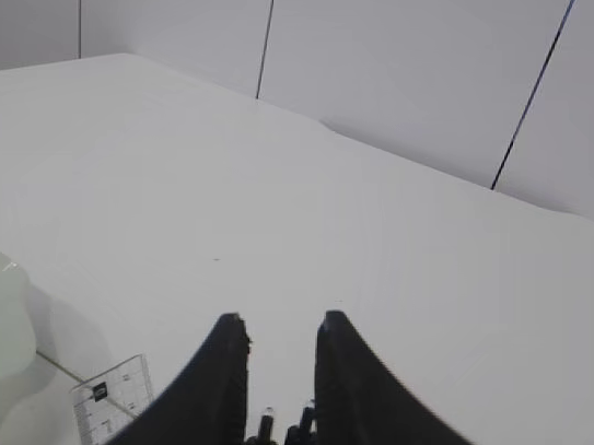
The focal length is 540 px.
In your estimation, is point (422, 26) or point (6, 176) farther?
point (422, 26)

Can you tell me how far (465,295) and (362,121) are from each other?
1.263 feet

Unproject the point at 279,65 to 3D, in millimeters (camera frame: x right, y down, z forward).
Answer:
(-28, -249, 846)

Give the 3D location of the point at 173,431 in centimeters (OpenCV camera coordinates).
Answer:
(-1.7, 2.8, 7.3)

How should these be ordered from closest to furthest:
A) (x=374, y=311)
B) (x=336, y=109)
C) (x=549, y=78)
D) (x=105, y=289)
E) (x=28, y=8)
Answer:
(x=105, y=289) → (x=374, y=311) → (x=549, y=78) → (x=336, y=109) → (x=28, y=8)

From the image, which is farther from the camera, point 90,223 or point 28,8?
point 28,8

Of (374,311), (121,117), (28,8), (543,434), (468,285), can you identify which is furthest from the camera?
(28,8)

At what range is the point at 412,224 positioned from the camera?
611 millimetres

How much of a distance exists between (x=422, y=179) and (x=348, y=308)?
12.87 inches

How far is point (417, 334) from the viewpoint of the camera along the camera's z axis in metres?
0.45

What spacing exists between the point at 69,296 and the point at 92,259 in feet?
0.17

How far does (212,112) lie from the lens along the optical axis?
0.80 meters

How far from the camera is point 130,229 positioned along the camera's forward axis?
497 millimetres

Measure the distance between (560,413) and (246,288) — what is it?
0.835 ft

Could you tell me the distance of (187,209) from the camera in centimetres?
54.7

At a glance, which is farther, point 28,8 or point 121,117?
point 28,8

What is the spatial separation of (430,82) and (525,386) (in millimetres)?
456

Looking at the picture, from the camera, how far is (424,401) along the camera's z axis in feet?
1.26

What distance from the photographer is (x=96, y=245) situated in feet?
1.53

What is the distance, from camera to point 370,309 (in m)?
0.46

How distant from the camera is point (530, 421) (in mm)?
388

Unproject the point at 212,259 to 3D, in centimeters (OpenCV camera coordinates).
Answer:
(-7.6, 3.3, 48.1)

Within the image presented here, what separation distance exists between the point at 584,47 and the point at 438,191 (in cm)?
23.5
